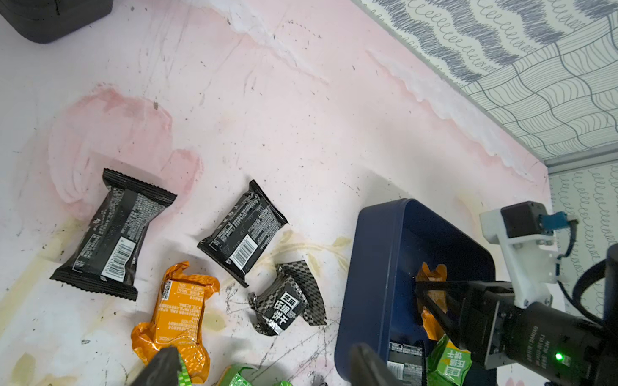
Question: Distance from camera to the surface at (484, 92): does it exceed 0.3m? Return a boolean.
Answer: true

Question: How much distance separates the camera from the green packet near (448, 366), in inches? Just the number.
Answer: 14.2

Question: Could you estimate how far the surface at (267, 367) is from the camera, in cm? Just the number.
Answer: 24.8

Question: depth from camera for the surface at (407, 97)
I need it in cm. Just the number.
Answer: 48.0

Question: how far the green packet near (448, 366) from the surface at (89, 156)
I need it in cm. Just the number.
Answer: 42.7

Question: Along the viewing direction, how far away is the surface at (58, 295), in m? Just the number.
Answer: 0.166

